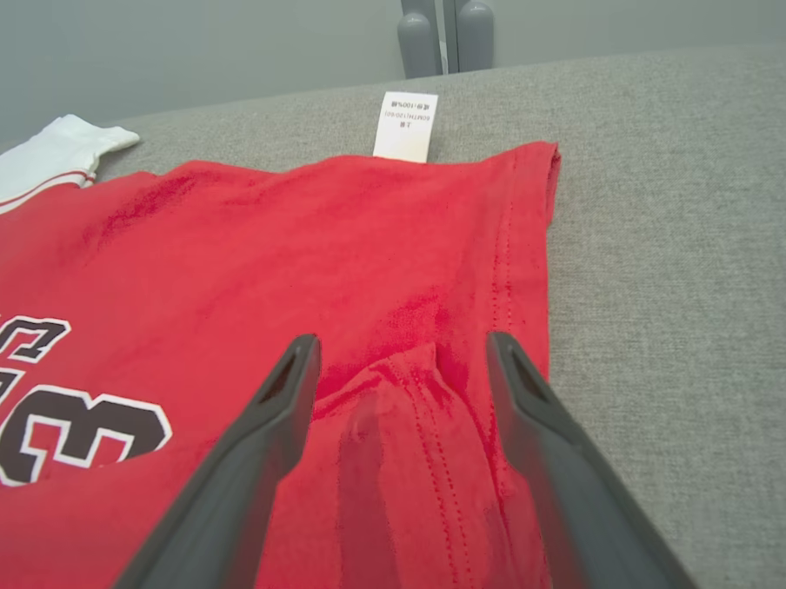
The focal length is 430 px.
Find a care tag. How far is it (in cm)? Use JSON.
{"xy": [407, 114], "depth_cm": 20.1}
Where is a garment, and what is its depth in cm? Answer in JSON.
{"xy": [75, 315], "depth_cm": 20.6}
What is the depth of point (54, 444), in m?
0.174
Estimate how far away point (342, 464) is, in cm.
13.2
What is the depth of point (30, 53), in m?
0.551
